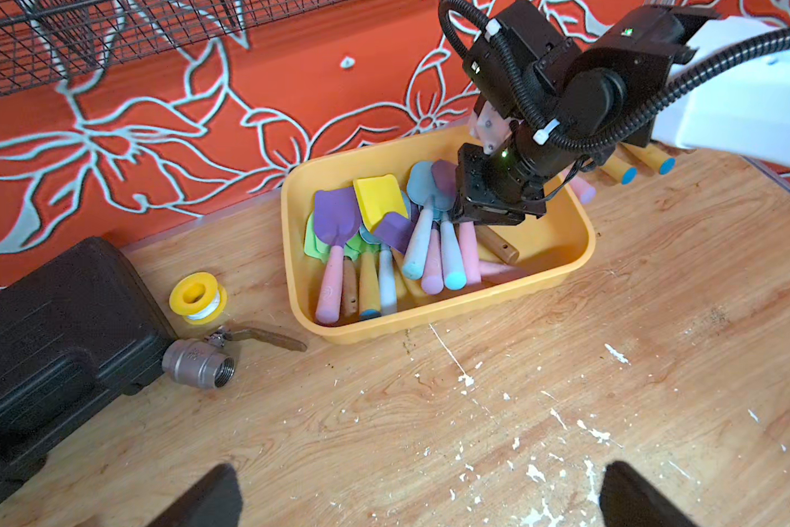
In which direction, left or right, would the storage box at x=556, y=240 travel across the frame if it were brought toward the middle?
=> Left
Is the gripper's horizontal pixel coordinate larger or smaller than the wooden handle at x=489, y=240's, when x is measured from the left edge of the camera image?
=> Smaller
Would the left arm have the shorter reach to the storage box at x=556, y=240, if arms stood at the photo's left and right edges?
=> No
